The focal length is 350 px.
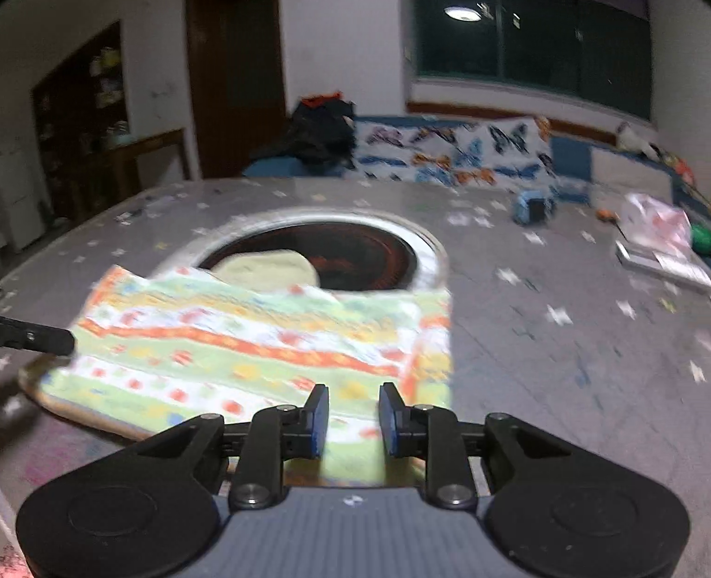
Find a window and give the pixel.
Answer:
(530, 38)

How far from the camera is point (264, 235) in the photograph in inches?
16.44

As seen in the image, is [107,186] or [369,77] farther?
[107,186]

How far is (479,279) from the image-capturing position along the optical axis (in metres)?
0.302

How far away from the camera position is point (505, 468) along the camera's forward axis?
0.198ft

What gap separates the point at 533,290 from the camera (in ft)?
0.929

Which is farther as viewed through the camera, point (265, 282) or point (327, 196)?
point (327, 196)

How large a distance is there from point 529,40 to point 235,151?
8.214 feet

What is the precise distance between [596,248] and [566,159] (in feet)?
5.557

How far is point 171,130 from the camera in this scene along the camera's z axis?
2.402 meters

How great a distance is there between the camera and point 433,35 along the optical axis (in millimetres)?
2128

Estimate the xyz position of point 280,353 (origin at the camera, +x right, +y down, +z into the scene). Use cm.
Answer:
(-4.4, 3.8, 19.9)

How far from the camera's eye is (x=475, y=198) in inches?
20.36

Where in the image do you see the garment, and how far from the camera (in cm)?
(259, 340), 21.0 cm

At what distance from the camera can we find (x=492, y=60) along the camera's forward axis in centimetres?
211.3

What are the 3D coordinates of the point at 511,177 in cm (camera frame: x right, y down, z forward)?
(83.7, -61.1, 165.9)

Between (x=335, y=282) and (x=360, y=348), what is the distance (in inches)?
4.49

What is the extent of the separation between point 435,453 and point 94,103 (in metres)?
4.225

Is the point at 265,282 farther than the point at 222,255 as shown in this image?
No
